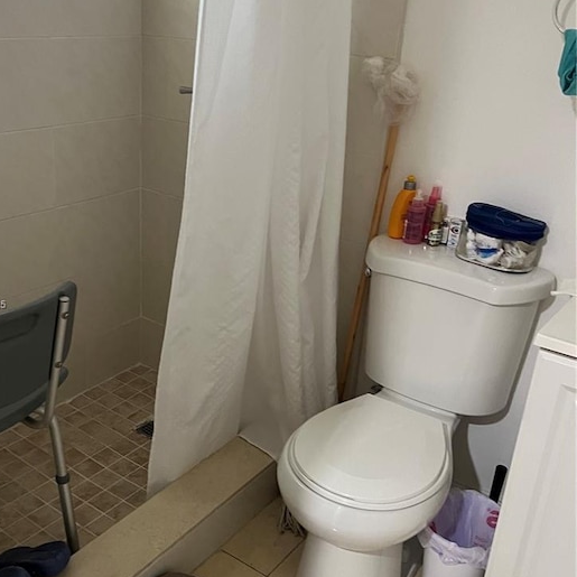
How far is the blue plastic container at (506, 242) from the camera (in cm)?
168.9
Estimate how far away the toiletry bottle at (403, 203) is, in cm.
185.4
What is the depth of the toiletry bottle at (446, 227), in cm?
182.6
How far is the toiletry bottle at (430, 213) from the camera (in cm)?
184.1
